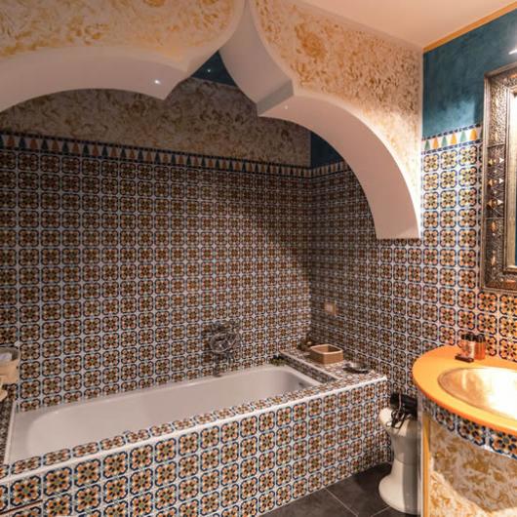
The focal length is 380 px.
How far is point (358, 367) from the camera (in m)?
2.928
